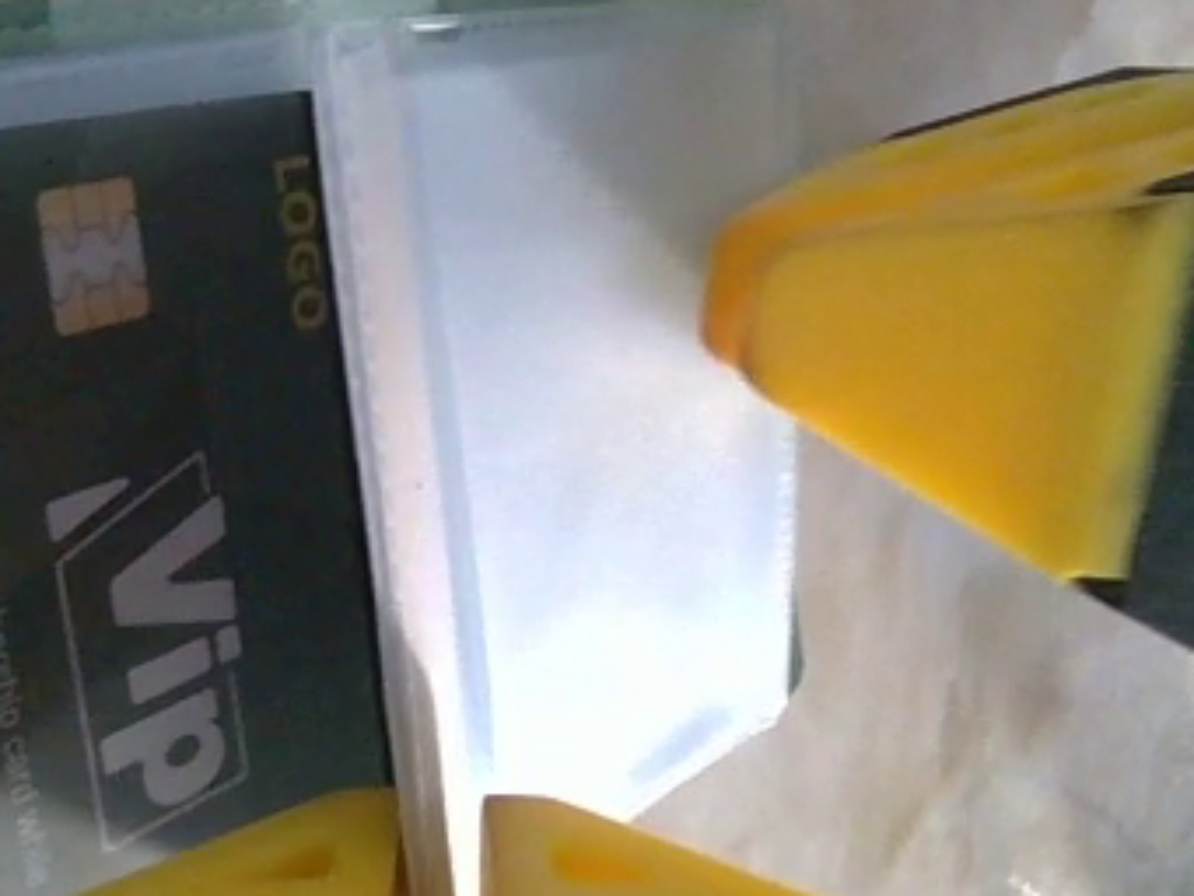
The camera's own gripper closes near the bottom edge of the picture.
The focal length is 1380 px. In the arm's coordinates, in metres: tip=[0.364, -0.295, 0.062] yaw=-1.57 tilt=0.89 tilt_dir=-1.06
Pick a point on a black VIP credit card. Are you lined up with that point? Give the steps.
Black VIP credit card: at (40, 453)
Spot straight below the gripper: (174, 752)
Error right in the picture ~ -0.011 m
Error up in the picture ~ 0.026 m
Picture right, in the arm's axes = (cos(yaw), sin(yaw)) = (cos(-1.57), sin(-1.57)) = (0.001, -1.000)
Picture up, in the arm's axes = (-sin(yaw), cos(yaw)) = (1.000, 0.001)
Move = error right * picture right + error up * picture up = -0.011 * (0.001, -1.000) + 0.026 * (1.000, 0.001) = (0.026, 0.011) m
New position = tip + move = (0.364, -0.295) + (0.026, 0.011) = (0.390, -0.284) m
Distance to move = sqrt(0.026**2 + 0.011**2) = 0.028 m
Lined up (within 0.02 m)? 0.028 >= 0.02, so no
